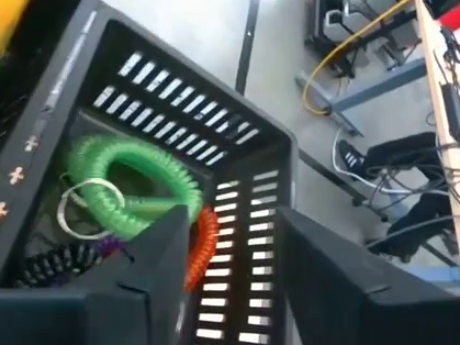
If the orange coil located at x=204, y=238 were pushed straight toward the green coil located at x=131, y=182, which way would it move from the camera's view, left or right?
left
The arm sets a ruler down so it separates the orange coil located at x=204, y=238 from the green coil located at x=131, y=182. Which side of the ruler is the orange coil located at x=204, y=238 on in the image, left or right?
right
